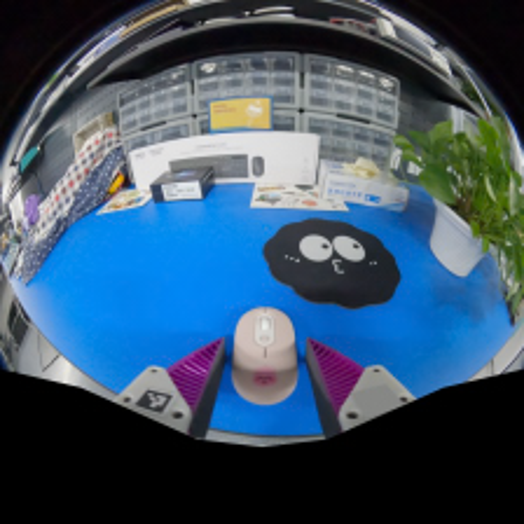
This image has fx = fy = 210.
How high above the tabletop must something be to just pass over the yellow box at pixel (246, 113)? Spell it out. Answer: nine inches
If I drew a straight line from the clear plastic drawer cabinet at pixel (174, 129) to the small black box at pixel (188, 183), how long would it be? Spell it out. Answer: nine inches
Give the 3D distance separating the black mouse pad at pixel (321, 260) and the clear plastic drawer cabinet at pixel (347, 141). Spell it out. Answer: sixteen inches
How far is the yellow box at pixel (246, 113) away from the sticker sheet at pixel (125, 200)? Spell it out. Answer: seventeen inches
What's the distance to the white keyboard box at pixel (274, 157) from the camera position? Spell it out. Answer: eighteen inches
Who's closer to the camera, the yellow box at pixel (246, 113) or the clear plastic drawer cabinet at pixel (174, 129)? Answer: the yellow box
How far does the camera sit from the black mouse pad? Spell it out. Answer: eleven inches
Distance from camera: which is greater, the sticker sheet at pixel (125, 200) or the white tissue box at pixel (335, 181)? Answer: the sticker sheet
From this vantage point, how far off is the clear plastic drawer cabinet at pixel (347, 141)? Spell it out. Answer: eighteen inches
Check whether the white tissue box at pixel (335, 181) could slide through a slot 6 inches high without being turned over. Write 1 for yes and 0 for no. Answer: 1
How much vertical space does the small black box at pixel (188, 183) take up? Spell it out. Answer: two inches
